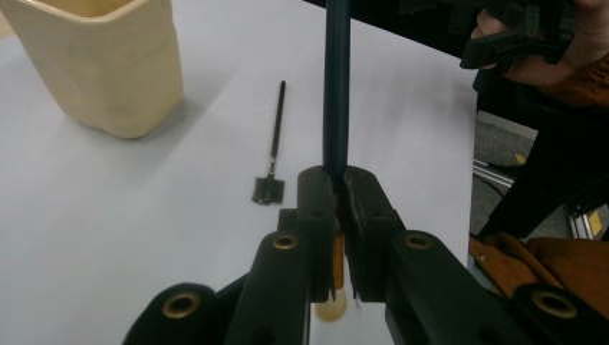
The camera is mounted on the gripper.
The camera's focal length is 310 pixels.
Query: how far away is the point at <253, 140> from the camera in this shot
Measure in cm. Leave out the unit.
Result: 29.7
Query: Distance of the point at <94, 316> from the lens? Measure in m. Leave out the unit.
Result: 0.189
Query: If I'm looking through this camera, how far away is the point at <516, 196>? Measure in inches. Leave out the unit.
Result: 18.0
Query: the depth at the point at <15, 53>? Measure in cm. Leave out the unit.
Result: 30.3
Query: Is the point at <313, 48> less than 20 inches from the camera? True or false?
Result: True.
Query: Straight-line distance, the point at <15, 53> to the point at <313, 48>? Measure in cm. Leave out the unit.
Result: 31.9
